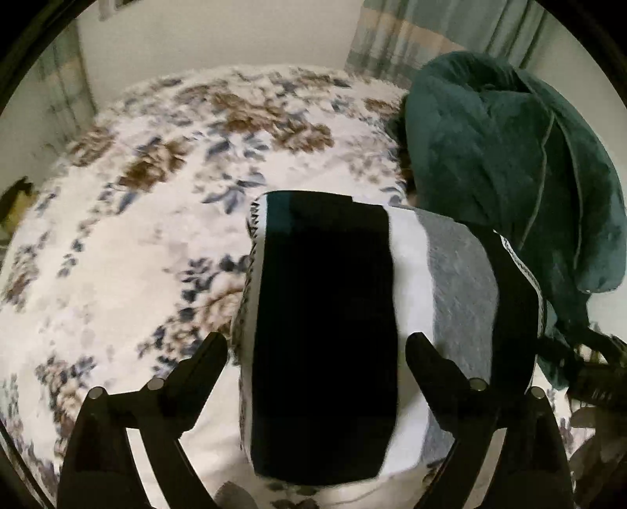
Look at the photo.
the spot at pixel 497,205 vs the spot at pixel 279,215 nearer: The spot at pixel 279,215
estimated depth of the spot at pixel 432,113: 0.350 metres
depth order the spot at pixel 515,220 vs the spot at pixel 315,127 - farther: The spot at pixel 315,127
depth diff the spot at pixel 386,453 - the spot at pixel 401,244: -0.046 metres
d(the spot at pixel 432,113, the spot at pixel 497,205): 0.214 metres
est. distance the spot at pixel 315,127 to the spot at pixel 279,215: 0.410 metres
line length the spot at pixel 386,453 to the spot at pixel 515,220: 0.386 metres
